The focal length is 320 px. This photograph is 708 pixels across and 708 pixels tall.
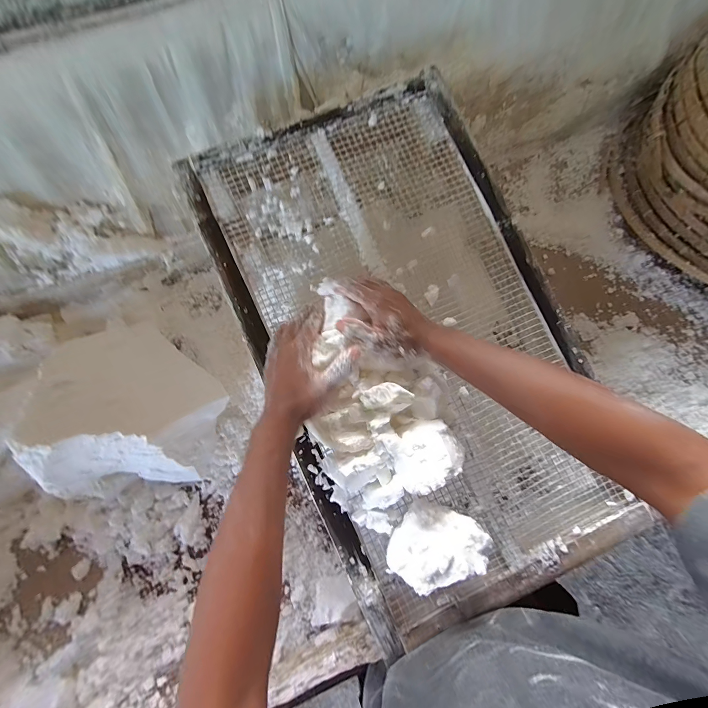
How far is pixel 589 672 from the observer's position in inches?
9.43

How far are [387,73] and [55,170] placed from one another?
0.659m

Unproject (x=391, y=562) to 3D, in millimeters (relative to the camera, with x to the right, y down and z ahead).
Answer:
(44, 249, 382)

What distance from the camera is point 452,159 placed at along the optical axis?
496 millimetres

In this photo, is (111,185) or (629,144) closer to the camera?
(111,185)

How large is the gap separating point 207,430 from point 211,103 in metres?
0.604

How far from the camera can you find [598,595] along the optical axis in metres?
1.194

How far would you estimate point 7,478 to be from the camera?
1.951ft

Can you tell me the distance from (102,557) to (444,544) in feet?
2.041

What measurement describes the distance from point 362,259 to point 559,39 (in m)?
0.710

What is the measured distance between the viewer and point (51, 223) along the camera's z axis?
2.005ft

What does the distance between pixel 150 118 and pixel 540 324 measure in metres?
0.756

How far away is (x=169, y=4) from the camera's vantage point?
500 millimetres

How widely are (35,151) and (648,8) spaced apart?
1.274m

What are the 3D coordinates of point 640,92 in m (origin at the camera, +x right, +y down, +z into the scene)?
(0.710, -0.649, 0.796)

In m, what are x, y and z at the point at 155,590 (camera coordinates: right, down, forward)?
(-0.349, 0.415, 0.564)

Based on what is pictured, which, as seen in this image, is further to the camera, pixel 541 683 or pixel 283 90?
pixel 283 90

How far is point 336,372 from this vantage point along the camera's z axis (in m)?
0.350

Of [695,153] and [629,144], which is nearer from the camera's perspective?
[695,153]

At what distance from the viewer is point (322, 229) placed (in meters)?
0.473

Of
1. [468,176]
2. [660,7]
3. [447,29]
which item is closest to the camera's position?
[468,176]

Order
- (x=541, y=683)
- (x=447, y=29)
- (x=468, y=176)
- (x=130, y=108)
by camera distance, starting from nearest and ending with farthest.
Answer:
(x=541, y=683), (x=468, y=176), (x=130, y=108), (x=447, y=29)

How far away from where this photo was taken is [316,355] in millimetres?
381
